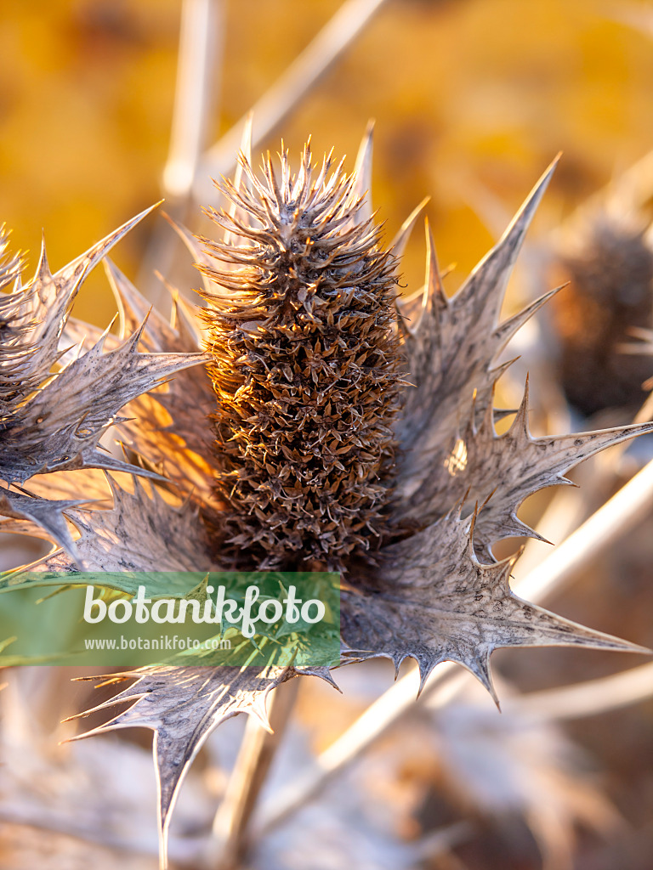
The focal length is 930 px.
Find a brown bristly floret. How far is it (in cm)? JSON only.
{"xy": [301, 368], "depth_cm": 8.6}
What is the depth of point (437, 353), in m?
0.103
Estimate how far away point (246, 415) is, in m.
0.088
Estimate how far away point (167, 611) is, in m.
0.093
